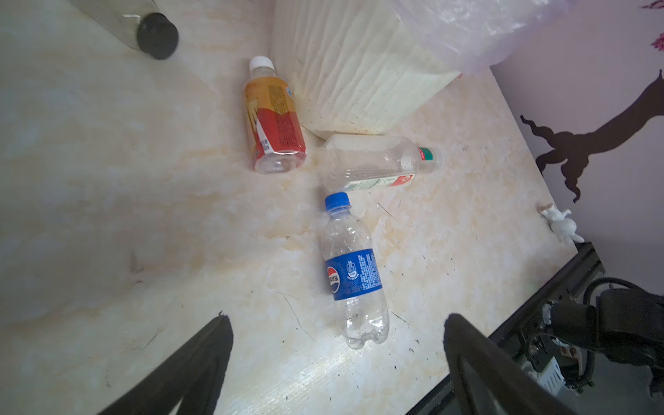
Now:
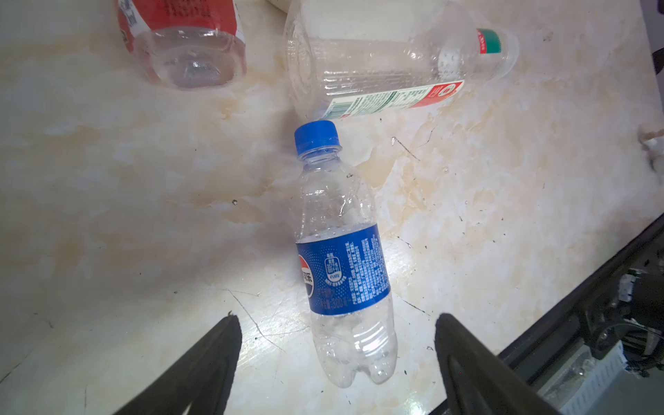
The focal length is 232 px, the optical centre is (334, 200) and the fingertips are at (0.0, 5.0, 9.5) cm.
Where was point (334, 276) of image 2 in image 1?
[352, 274]
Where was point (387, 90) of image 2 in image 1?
[376, 177]
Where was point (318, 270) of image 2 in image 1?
[342, 271]
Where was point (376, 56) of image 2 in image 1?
[369, 159]
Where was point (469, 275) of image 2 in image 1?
[434, 297]
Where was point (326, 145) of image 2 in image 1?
[343, 205]
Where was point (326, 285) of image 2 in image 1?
[348, 280]
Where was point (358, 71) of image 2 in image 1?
[361, 167]
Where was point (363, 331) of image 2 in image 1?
[370, 312]
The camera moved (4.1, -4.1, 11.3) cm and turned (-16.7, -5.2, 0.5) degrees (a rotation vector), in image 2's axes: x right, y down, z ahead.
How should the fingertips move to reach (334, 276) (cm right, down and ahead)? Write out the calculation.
Same point in image 1: (352, 274)
Lens distortion: small
Without the rotation = (352, 274) rotated by (16.7, 5.2, -0.5) degrees = (373, 204)
Parallax in y = 204 - 276 = -72 px
Pixels from centre = 204 - 200 = 4 px
Depth = (focal length × move down - pixels from centre × move ahead) / parallax = (232 × (-4.1) - 4 × 11.3) / (-72) = (-951.2 - 45.2) / (-72) = -996.4 / (-72) = 13.8 cm
Right of the camera ≈ 0.0 cm
Down from the camera ≈ 4.2 cm
Offset = (right, down, depth) - fingertips = (0.0, 4.2, 13.8) - (0.0, 5.0, 9.5) = (0.0, -0.8, 4.3) cm
Between the fingers? no
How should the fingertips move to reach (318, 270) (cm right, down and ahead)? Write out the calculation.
Same point in image 1: (342, 271)
Lens distortion: small
Without the rotation = (342, 271) rotated by (16.7, 5.2, -0.5) degrees = (363, 201)
Parallax in y = 201 - 270 = -69 px
Pixels from centre = 201 - 200 = 1 px
Depth = (focal length × move down - pixels from centre × move ahead) / parallax = (232 × (-4.1) - 1 × 11.3) / (-69) = (-951.2 - 11.3) / (-69) = -962.5 / (-69) = 13.9 cm
Right of the camera ≈ -1.0 cm
Down from the camera ≈ 3.9 cm
Offset = (right, down, depth) - fingertips = (-1.0, 3.9, 13.9) - (0.0, 5.0, 9.5) = (-1.0, -1.1, 4.4) cm
Between the fingers? no
